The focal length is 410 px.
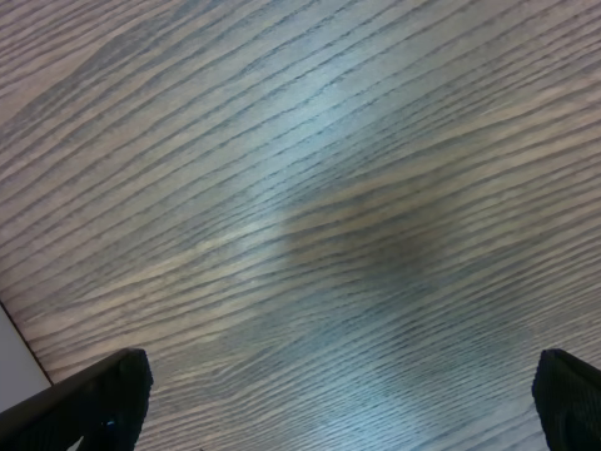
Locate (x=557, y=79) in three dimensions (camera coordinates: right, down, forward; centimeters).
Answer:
(13.4, -7.6, 19.9)

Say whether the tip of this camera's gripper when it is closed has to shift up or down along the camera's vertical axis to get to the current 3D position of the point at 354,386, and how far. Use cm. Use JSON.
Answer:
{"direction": "down", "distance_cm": 6.2}

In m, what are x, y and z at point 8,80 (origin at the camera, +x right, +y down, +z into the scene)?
(-0.159, -0.079, 0.235)

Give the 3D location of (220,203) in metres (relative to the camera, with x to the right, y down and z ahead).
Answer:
(-0.044, -0.012, 0.232)

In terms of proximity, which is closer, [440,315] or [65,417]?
[65,417]

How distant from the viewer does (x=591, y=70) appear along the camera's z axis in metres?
0.196

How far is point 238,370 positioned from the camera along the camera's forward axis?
24.8 centimetres

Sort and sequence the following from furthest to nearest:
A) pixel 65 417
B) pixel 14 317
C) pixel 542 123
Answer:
pixel 14 317 > pixel 542 123 > pixel 65 417

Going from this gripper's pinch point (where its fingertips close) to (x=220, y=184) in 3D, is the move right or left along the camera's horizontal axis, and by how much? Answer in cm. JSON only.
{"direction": "left", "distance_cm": 5.2}

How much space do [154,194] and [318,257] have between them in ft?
0.324

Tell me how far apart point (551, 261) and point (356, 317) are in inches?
4.50

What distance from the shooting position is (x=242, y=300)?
0.240 m

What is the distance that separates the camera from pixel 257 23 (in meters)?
0.213

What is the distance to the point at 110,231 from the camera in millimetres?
243

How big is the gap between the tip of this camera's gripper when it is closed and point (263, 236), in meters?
0.143

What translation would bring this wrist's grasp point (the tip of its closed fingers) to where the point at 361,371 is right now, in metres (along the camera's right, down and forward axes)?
(0.028, 0.052, 0.144)

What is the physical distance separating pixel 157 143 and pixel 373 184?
12.1 cm

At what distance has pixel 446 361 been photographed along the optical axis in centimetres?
23.2

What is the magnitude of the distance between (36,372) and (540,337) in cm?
30.0

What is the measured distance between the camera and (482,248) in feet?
0.716

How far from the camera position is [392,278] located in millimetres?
227

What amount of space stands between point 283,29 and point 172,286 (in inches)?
6.13

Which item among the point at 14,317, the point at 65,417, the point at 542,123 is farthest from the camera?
the point at 14,317

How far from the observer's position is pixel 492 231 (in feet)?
0.708

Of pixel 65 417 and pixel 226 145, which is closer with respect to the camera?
pixel 65 417

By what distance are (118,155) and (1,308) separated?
0.390 feet

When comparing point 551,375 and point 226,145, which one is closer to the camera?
point 551,375
